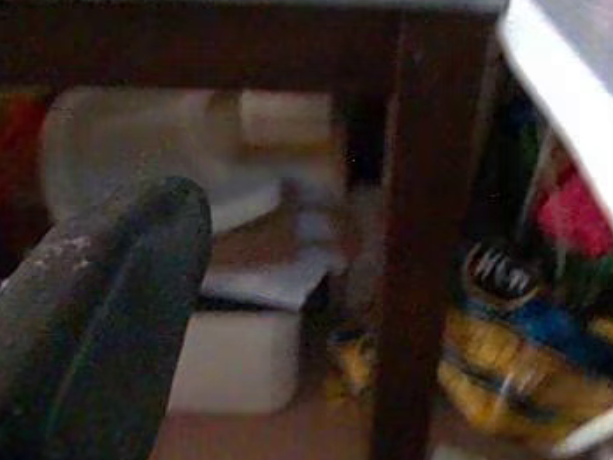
The distance between the camera and the point at (313, 329) comes out to 103.4 cm.
The depth of the point at (603, 281) is 90.8 cm.
The camera is separated from the point at (360, 325) by 101.7 cm.
Looking through the camera, the point at (427, 427) is about 76.8 cm away.
The point at (274, 136) sits 102.2 cm from the camera.
The estimated depth of the point at (343, 223) from the camera is 96.4 cm.
In this image, the depth of the point at (429, 92) is roughly 50.5 cm.
